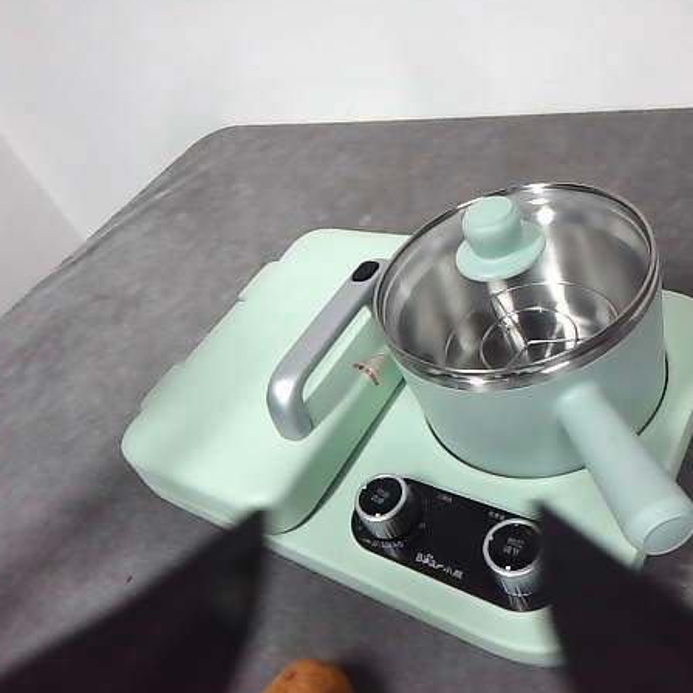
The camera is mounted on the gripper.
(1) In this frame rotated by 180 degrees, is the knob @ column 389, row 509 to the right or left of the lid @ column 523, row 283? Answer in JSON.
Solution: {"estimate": "right"}
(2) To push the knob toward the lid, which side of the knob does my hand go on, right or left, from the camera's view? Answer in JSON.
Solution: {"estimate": "left"}
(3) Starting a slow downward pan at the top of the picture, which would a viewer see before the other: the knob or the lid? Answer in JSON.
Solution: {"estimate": "the lid"}
